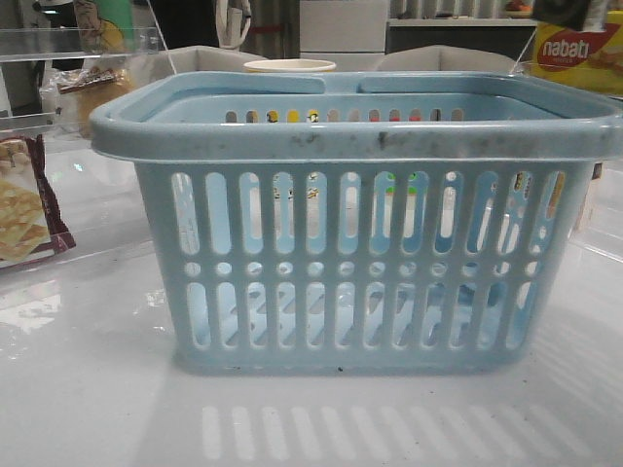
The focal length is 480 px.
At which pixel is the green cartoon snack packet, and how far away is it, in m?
(104, 26), 0.587 m
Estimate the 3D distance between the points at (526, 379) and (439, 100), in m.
0.252
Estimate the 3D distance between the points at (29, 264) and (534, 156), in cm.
46.9
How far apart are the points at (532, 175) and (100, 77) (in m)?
0.478
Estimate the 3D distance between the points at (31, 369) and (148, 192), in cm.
17.7
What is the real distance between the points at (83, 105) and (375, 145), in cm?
43.5
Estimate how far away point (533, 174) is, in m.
0.267
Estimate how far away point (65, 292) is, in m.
0.444
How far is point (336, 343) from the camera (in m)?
0.324
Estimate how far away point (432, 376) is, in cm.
34.0
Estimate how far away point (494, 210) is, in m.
0.278
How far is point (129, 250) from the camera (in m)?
0.522
